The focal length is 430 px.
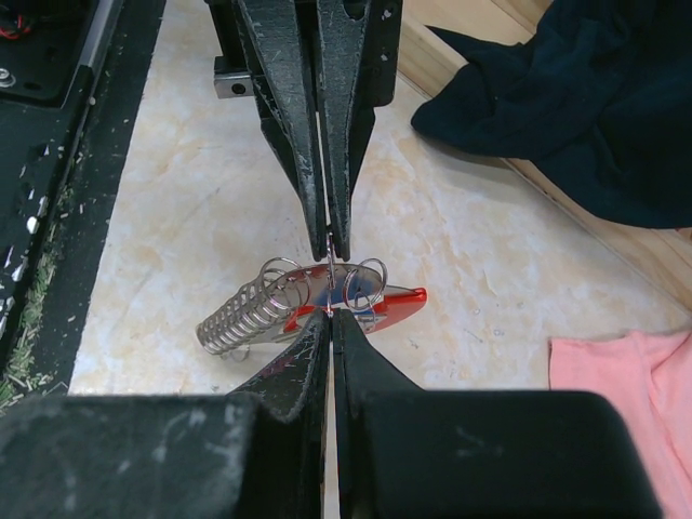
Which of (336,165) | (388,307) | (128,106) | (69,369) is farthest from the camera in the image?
(128,106)

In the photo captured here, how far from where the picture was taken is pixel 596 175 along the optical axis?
1.254 ft

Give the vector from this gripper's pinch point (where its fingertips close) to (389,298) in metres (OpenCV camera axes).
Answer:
(0.023, -0.004, 0.039)

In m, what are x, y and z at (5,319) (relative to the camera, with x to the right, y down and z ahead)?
(-0.208, 0.035, 0.257)

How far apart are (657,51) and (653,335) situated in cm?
25.7

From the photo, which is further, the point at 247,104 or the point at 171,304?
the point at 247,104

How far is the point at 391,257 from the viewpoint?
0.35m

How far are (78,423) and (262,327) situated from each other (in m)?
0.16

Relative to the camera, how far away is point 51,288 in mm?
279

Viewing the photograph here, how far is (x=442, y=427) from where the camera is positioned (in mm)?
32

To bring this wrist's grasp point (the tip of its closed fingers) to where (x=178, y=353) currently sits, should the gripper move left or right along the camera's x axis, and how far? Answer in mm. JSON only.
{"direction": "left", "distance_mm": 106}

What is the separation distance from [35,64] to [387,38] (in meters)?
0.30

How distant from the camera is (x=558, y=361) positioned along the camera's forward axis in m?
0.36

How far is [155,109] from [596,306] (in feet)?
1.42

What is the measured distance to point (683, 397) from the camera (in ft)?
1.19

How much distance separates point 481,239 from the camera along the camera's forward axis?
390 millimetres

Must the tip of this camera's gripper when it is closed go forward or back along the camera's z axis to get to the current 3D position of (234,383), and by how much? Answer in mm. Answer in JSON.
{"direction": "forward", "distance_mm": 132}

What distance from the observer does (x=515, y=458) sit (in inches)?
1.22

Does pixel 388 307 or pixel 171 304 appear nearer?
pixel 388 307

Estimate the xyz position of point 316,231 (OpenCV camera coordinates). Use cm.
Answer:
(-1.0, -1.1, 14.4)

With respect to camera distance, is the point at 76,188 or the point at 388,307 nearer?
the point at 388,307

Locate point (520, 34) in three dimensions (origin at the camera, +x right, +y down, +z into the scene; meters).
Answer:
(0.224, -0.293, 0.537)

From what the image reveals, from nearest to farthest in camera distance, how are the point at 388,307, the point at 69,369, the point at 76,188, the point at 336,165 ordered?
the point at 336,165 → the point at 388,307 → the point at 69,369 → the point at 76,188

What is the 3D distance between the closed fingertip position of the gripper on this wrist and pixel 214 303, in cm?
17.3

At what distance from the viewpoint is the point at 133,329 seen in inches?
10.84

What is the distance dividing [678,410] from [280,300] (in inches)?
15.06

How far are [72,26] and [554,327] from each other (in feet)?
1.57
